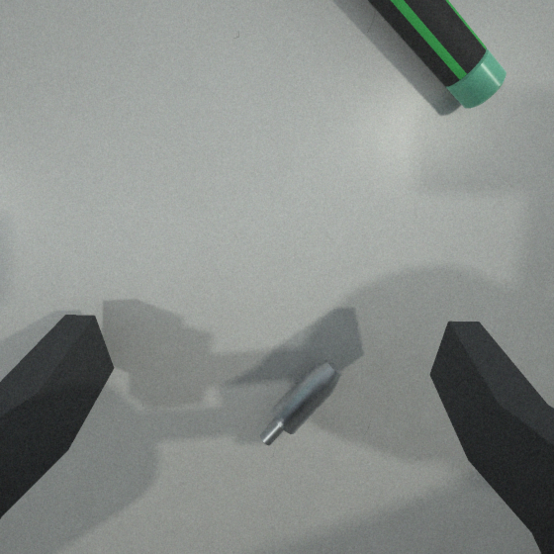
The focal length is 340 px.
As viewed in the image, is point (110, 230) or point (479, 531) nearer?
point (110, 230)

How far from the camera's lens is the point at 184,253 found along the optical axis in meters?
0.12

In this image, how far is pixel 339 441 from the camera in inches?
5.88

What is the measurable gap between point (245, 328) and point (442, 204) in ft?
0.28

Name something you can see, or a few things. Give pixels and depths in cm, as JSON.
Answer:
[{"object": "plug", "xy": [302, 401], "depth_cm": 12.7}]

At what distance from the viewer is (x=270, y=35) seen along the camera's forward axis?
103 mm

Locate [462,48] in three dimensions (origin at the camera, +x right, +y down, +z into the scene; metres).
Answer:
(0.054, -0.067, 0.101)

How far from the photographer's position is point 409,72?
0.11 meters

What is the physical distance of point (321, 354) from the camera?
0.446 feet

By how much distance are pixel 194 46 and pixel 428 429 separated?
17.6cm

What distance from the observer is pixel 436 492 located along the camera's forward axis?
0.555 ft

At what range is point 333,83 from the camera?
11.0 centimetres

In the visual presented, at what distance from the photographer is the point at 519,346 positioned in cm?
15.4

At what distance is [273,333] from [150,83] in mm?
91

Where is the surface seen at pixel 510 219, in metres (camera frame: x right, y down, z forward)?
(0.092, -0.023, 0.135)

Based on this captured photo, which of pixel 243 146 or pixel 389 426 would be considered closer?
pixel 243 146

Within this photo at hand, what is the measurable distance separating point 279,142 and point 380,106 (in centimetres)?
3.6

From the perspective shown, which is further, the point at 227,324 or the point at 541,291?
the point at 541,291
